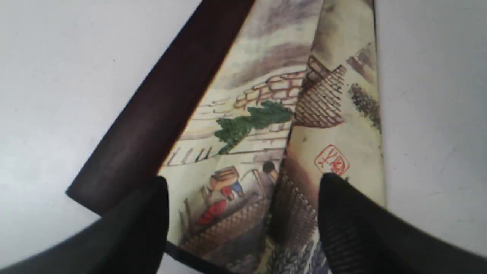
The sideways correction needed to align the end effector with the dark bar at column 126, row 160 is 5.2 cm left.
